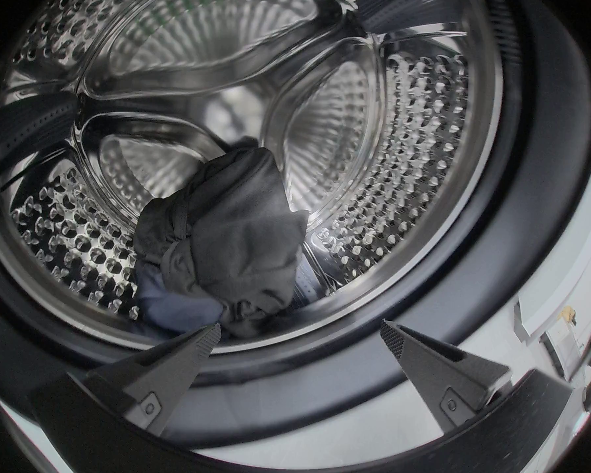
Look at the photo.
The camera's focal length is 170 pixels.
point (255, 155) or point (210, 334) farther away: point (255, 155)
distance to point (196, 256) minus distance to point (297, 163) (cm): -14
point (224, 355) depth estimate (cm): 11
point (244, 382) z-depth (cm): 10
